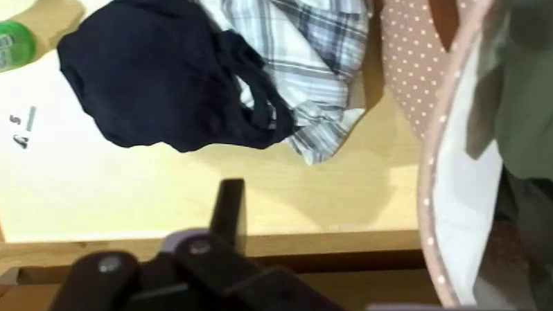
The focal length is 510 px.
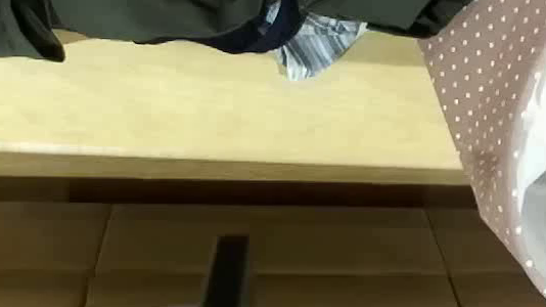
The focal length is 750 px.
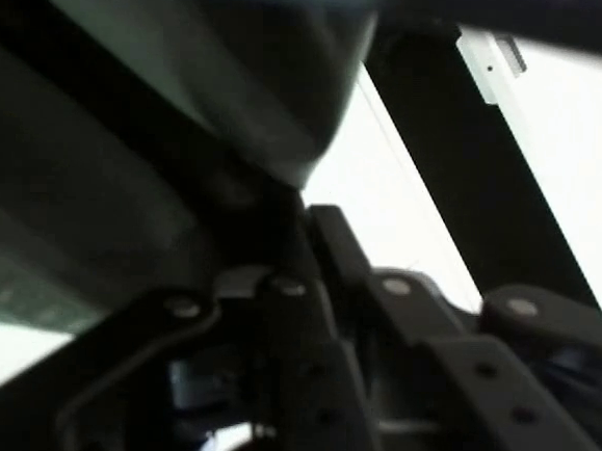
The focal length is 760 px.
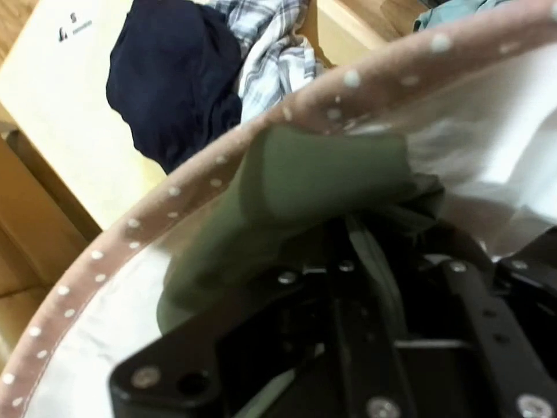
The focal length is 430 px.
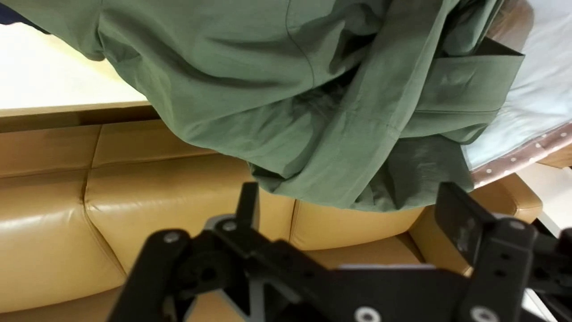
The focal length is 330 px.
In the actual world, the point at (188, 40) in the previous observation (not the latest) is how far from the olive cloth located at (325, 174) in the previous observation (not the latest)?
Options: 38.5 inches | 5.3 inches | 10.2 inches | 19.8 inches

19.8 inches

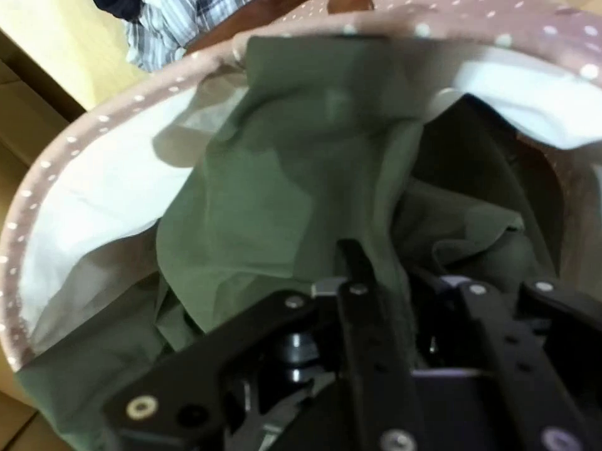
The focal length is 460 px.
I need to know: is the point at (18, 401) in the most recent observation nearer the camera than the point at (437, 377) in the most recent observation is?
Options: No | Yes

No

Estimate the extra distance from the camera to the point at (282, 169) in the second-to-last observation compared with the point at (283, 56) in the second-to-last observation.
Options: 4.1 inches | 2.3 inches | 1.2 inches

2.3 inches

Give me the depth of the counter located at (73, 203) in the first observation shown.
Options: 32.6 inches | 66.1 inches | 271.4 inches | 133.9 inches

32.6 inches

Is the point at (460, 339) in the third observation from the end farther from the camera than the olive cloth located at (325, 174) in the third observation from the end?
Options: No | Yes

No

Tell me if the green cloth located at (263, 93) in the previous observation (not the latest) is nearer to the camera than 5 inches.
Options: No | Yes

No

